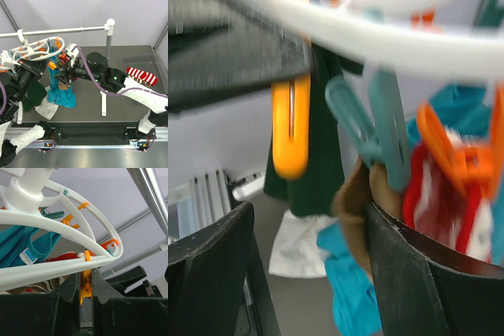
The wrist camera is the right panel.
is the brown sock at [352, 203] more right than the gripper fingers yes
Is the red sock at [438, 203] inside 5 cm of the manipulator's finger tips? no
